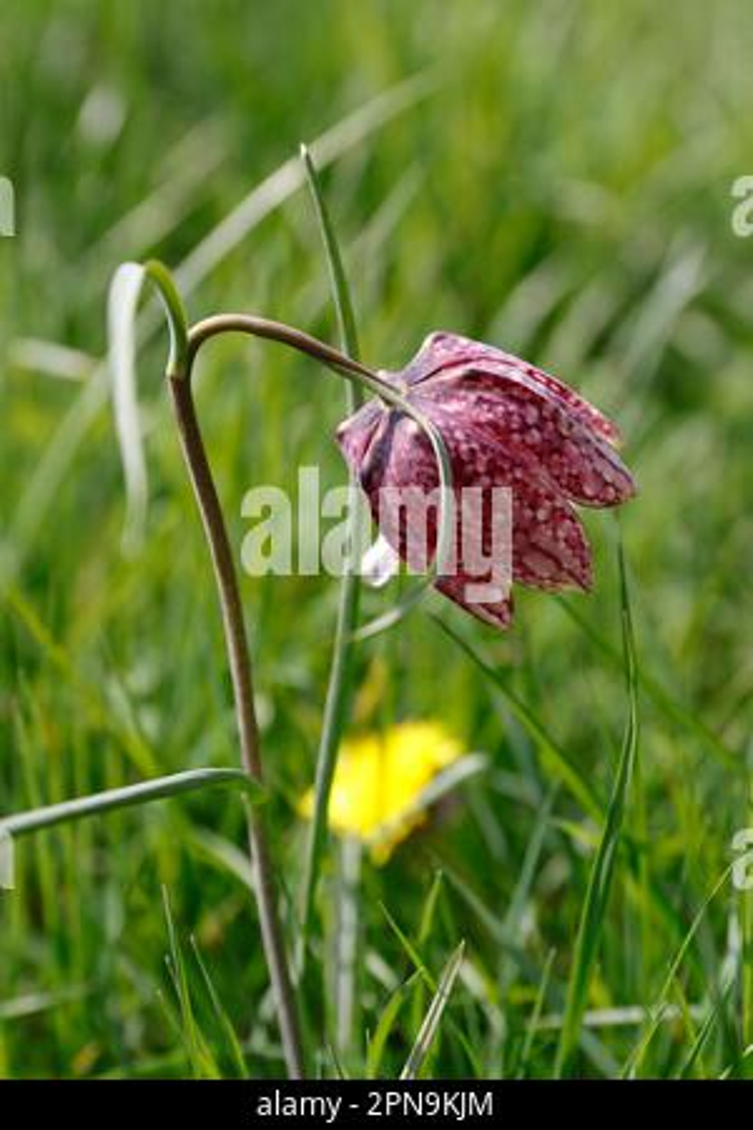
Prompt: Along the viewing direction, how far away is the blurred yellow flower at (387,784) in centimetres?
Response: 60.2 centimetres

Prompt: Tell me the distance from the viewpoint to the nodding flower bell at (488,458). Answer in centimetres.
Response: 43.5 centimetres

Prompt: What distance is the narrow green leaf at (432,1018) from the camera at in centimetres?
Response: 46.0 centimetres

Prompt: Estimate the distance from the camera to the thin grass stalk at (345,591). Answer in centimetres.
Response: 46.3 centimetres

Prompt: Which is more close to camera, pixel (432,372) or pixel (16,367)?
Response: Pixel (432,372)

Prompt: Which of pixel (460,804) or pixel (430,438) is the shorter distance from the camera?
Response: Pixel (430,438)

